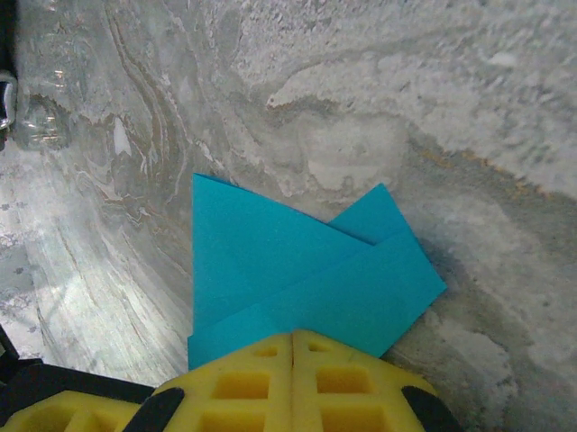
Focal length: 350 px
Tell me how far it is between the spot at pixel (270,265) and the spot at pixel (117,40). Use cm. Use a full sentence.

Measured in 3D, the distance from the spot at pixel (270,265) to the spot at pixel (117,40) is 12 centimetres.

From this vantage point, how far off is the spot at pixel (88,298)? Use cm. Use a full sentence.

From the viewpoint of this photo, the spot at pixel (88,298) is 29 centimetres away.

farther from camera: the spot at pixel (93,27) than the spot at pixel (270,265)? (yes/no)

Yes.

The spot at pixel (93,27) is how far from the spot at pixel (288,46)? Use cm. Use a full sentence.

The 3D distance between the spot at pixel (288,46) and the spot at pixel (93,27) comes to 14 centimetres.

